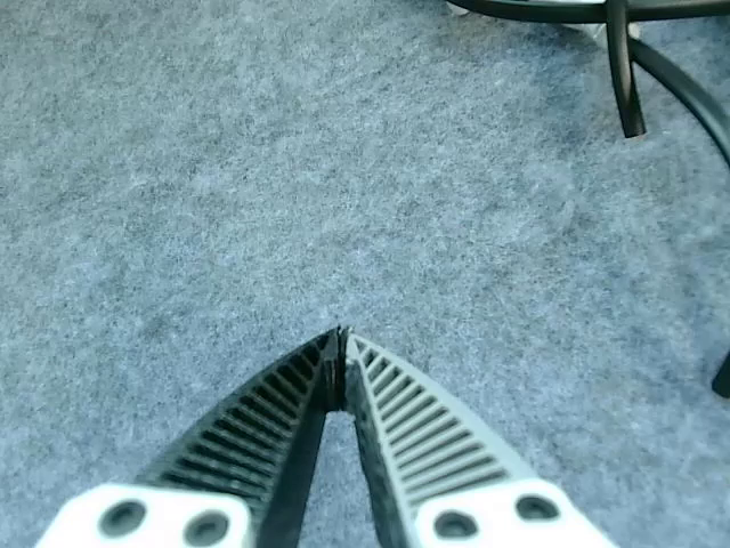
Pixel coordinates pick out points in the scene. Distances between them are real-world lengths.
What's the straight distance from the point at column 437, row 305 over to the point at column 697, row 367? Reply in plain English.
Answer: As the crow flies, the point at column 437, row 305 to the point at column 697, row 367 is 7.3cm.
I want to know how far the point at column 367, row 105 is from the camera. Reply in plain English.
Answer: The depth at the point at column 367, row 105 is 19.8cm.
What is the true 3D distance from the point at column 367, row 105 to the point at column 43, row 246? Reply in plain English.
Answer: The point at column 367, row 105 and the point at column 43, row 246 are 15.0cm apart.
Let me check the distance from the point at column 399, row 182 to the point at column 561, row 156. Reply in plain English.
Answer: Measured in 3D, the distance from the point at column 399, row 182 to the point at column 561, row 156 is 5.4cm.
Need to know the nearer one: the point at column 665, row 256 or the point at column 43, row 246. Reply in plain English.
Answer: Of the point at column 665, row 256 and the point at column 43, row 246, nearest the camera position is the point at column 665, row 256.
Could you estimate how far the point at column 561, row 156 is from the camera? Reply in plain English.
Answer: From where the picture was taken, the point at column 561, row 156 is about 16.9cm away.
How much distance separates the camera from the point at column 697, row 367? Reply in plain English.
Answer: Relative to the camera, the point at column 697, row 367 sits at a depth of 14.0cm.
